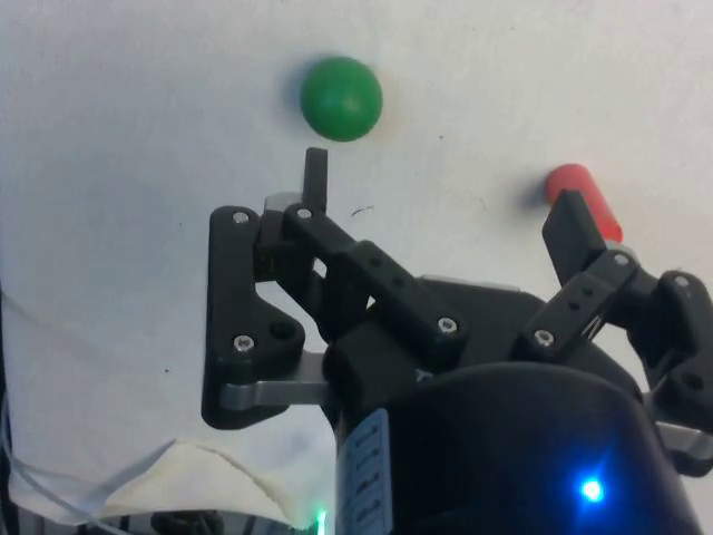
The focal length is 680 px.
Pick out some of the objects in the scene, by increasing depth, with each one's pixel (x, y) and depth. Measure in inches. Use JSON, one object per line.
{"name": "green ball", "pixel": [341, 99], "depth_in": 13.7}
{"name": "red cylinder", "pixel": [576, 177], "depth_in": 16.2}

